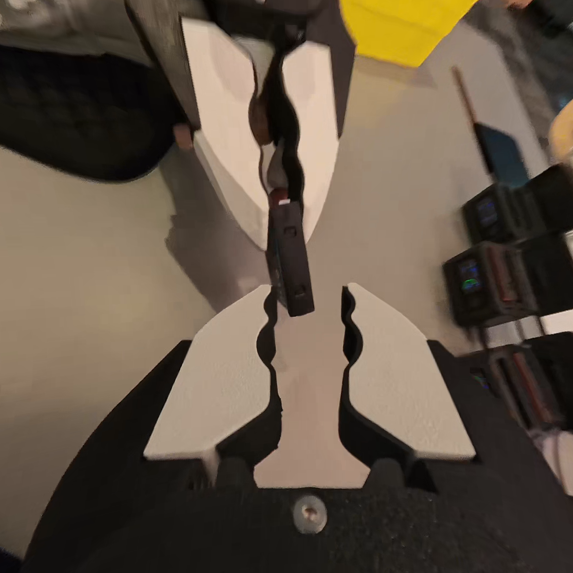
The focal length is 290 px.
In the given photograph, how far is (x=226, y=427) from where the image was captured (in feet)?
0.22

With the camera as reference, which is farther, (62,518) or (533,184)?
(533,184)

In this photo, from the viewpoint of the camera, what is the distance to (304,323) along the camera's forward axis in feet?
0.77

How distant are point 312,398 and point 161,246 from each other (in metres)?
0.15

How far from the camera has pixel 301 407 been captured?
206 mm

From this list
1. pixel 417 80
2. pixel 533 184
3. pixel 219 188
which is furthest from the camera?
pixel 417 80

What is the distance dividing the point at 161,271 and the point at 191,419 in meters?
0.16

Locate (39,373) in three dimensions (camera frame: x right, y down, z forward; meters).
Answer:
(-0.134, 0.049, 0.170)

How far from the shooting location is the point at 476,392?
2.77 inches

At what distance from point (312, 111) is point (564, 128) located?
35.1 cm

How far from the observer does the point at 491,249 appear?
26.6 centimetres

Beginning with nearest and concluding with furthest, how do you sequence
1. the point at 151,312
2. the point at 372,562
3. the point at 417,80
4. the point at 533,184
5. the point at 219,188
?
the point at 372,562
the point at 219,188
the point at 151,312
the point at 533,184
the point at 417,80

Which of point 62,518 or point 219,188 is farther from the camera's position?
point 219,188

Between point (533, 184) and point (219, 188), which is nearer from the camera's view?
point (219, 188)

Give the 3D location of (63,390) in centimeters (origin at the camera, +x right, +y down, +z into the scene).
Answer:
(-12.2, 5.9, 17.0)

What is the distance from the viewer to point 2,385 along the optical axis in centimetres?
16.3

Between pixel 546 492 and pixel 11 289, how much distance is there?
24.7cm

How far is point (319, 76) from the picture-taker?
0.15 m

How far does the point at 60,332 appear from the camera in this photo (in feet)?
0.59

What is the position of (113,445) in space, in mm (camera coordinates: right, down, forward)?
(-37, 35, 64)

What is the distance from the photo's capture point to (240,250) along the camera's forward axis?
0.24 m

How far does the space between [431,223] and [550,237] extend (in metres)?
0.11

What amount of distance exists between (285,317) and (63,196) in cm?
16.9
